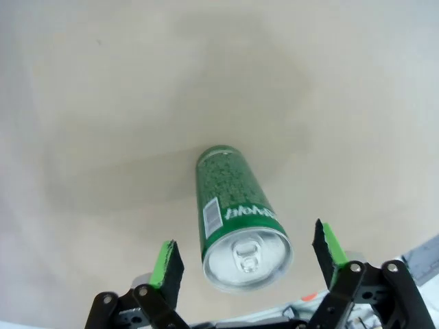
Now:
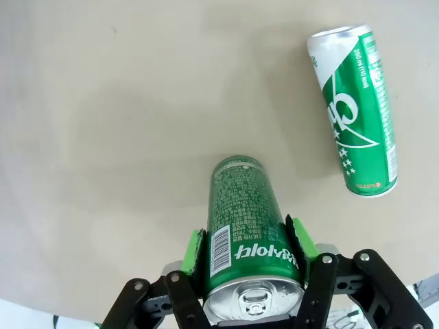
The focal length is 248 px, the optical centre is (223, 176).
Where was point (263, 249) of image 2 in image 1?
[247, 209]
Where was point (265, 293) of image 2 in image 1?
[255, 246]
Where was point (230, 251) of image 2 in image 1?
[220, 215]
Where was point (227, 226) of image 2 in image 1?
[215, 198]
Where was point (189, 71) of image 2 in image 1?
[167, 75]
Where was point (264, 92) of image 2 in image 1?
[234, 87]
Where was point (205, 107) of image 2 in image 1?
[184, 106]
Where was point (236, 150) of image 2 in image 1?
[215, 141]
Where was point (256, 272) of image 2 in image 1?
[244, 225]
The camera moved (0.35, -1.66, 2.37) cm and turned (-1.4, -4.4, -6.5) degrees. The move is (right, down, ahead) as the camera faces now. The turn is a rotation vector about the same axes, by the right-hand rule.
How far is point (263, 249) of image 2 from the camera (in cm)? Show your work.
Same point in image 1: (247, 209)
Lens distortion: small
With the camera's turn undone = (247, 209) rotated by (1.4, 4.4, 6.5) degrees = (263, 207)
Disparity in y = 207 - 249 = -42 px
Pixels from centre = 207 - 176 = 31 px
Depth = (focal length * move down - pixels from centre * move ahead) / disparity = (248 * (-1.66) - 31 * 2.37) / (-42) = (-411.68 - 73.47) / (-42) = -485.15 / (-42) = 11.6 cm
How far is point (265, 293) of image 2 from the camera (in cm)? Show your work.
Same point in image 1: (255, 246)
Lens distortion: too large to triangulate
Estimated depth ≈ 9.8 cm
